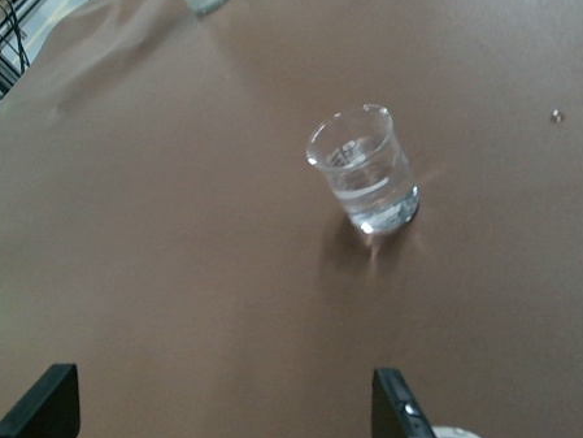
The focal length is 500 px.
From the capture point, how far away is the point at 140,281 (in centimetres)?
37.3

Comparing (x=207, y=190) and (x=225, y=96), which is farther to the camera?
(x=225, y=96)

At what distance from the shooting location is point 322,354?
26.9 cm

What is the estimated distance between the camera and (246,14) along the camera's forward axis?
0.59 metres

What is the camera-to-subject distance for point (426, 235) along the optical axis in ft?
0.94

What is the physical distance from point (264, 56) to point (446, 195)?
285 millimetres

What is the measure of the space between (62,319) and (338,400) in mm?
244

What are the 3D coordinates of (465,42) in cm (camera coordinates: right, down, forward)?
(13.0, -13.3, 37.7)

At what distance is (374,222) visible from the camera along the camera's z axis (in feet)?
0.97

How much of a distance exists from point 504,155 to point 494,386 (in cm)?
13.7

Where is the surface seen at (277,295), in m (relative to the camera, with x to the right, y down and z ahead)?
(-0.009, 0.046, 0.307)

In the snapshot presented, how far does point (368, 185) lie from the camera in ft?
0.91

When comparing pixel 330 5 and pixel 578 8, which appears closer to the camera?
pixel 578 8

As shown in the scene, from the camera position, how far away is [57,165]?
0.57m

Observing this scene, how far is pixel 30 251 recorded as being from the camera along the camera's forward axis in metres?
0.48

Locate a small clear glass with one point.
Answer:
(364, 168)

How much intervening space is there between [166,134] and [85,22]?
1.884 ft

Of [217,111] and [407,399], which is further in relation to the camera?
[217,111]
